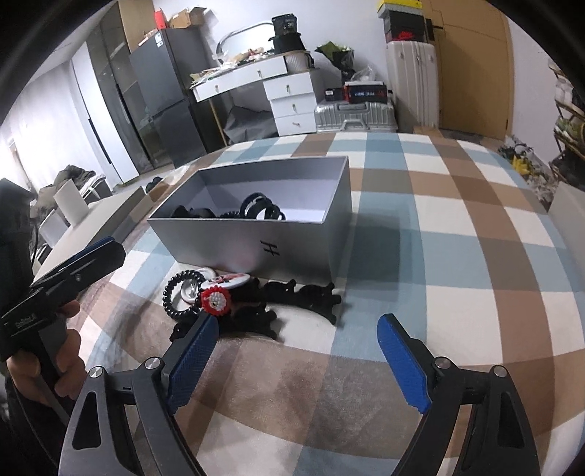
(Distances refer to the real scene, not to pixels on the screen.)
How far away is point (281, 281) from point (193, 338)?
108 mm

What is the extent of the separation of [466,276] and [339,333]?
0.116 meters

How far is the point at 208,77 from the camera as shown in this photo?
1.222 meters

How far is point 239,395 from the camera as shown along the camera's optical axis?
0.125 meters

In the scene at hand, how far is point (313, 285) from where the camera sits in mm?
164

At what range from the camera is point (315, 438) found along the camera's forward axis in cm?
9.9

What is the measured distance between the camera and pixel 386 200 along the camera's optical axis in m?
0.232

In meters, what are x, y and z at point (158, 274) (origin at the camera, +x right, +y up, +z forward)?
(-0.164, -0.024, 0.226)

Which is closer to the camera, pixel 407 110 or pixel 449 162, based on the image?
pixel 449 162

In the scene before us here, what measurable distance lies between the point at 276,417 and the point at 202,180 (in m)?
0.260

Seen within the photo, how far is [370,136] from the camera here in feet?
1.232

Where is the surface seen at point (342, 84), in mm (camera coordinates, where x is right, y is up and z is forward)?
(335, 1322, 1372)

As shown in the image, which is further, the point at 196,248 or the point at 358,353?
the point at 196,248

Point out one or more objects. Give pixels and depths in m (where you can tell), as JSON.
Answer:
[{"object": "black beaded bracelet", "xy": [179, 292]}, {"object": "silver open box", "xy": [255, 248], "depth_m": 0.164}, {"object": "fridge", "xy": [164, 106], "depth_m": 1.395}]

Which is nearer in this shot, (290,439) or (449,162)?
(290,439)

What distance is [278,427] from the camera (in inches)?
4.20

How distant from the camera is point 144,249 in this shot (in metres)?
0.270

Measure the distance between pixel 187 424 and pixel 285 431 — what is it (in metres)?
0.072
